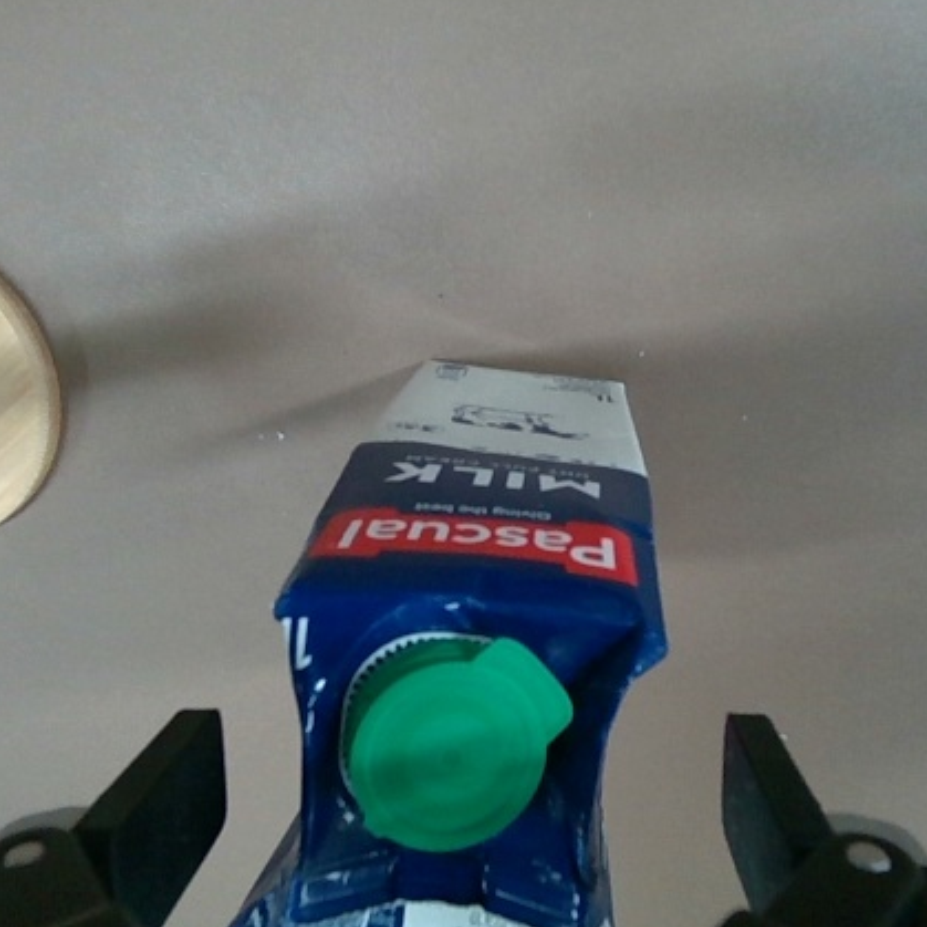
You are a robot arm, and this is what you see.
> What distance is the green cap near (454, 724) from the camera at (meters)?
Maybe 0.128 meters.
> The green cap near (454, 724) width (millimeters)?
Around 31 millimeters across.
